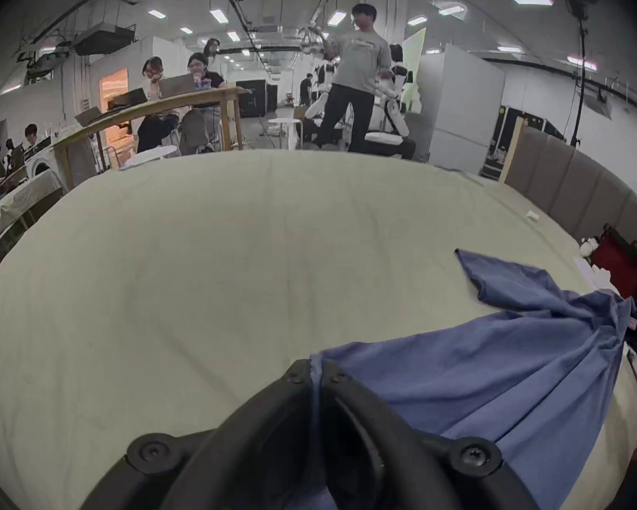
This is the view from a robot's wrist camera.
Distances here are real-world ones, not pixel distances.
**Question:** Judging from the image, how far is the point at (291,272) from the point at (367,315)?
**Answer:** Best guess: 0.098 meters.

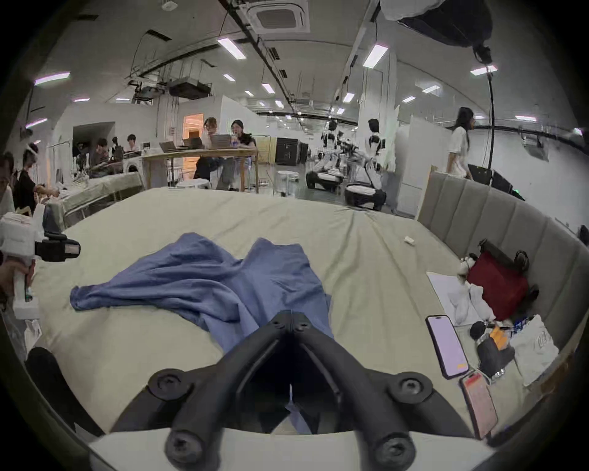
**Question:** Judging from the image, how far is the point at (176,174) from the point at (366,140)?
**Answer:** Best guess: 3.542 meters.

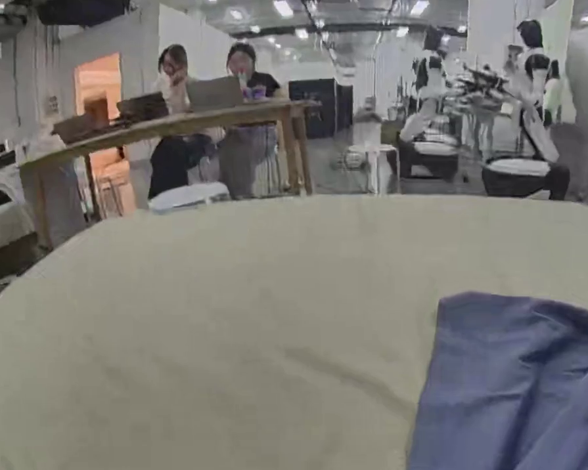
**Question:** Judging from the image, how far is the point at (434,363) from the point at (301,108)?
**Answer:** Best guess: 1.571 meters.

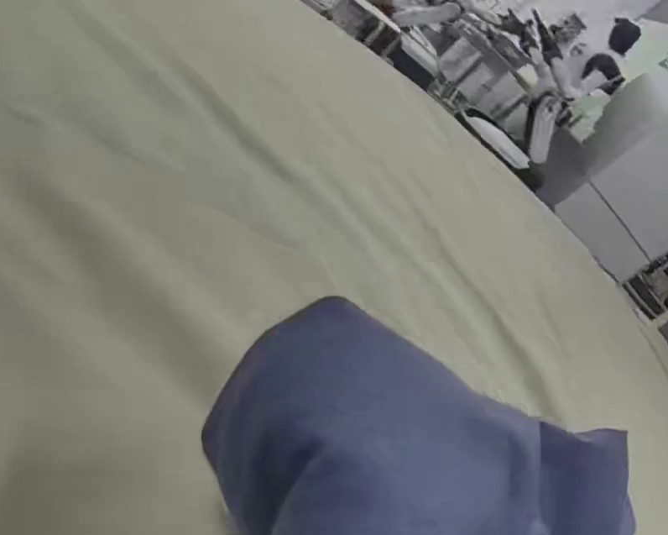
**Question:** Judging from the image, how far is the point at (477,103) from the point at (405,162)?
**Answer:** Best guess: 3.533 meters.

